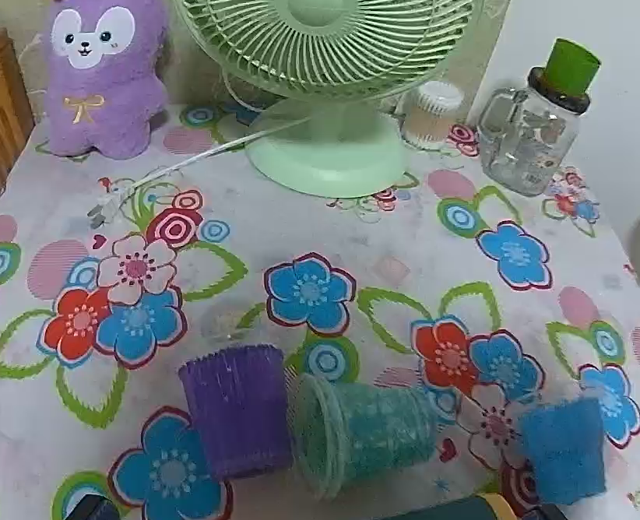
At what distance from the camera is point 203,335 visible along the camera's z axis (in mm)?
353

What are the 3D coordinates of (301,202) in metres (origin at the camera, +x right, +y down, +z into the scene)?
(-0.017, -0.056, 0.461)

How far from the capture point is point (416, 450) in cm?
26.8

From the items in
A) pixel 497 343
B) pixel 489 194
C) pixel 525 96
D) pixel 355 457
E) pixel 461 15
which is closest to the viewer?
pixel 355 457

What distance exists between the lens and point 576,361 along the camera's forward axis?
0.385 meters

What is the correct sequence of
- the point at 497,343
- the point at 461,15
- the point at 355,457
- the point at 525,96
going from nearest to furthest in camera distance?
the point at 355,457 < the point at 461,15 < the point at 497,343 < the point at 525,96

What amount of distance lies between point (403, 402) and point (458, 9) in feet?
0.882

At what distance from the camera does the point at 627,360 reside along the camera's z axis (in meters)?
0.396

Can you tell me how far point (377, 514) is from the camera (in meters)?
0.281

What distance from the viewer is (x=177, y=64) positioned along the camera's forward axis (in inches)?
20.14

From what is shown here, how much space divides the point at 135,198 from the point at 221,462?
0.285 meters

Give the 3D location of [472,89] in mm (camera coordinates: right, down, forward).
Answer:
(194, -229, 577)

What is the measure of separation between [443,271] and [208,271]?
0.208m

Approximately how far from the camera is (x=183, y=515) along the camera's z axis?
264 mm

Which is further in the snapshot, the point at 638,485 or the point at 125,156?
the point at 125,156

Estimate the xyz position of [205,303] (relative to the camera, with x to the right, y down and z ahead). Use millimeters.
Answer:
(-91, 33, 372)

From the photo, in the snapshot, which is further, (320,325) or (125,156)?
(125,156)

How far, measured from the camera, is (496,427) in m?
0.332

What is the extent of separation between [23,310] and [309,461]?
0.881 feet

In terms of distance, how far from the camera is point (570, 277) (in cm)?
45.3

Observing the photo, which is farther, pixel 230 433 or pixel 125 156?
pixel 125 156

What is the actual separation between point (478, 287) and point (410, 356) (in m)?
0.109

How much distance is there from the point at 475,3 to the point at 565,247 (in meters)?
0.301
